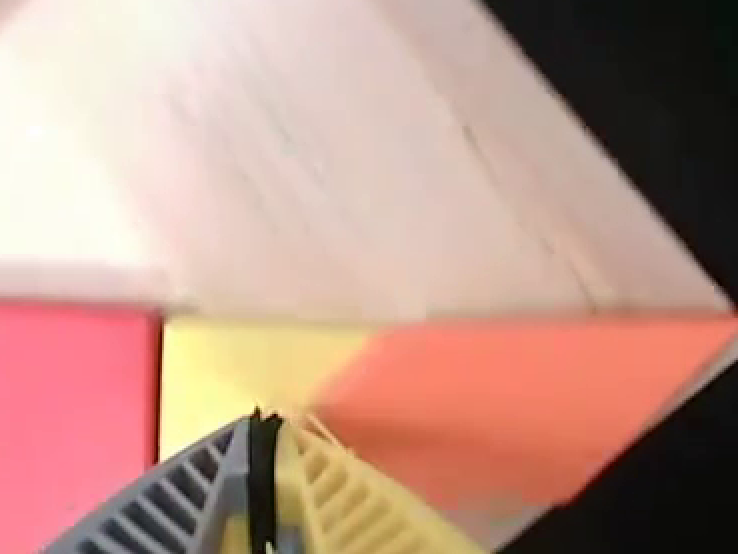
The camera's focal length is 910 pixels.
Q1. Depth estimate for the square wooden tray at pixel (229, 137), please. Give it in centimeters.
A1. 13.4 cm

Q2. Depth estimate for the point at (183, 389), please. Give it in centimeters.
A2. 13.9 cm

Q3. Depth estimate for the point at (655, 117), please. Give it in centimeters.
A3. 13.7 cm

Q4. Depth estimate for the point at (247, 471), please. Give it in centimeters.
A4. 11.4 cm

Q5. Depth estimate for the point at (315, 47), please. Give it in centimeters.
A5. 13.2 cm

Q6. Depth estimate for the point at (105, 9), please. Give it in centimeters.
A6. 13.1 cm

